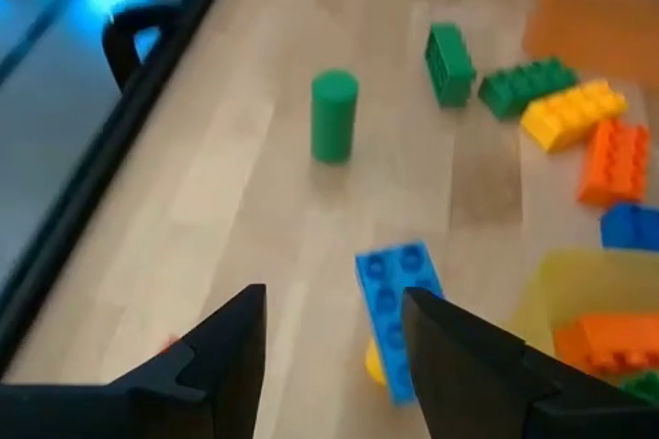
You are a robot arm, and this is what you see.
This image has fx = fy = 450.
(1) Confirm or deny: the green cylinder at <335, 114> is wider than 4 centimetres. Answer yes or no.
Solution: No
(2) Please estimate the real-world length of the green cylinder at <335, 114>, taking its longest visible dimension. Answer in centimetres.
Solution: Approx. 6.7 centimetres
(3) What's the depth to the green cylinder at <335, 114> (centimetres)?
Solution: Approx. 28.9 centimetres
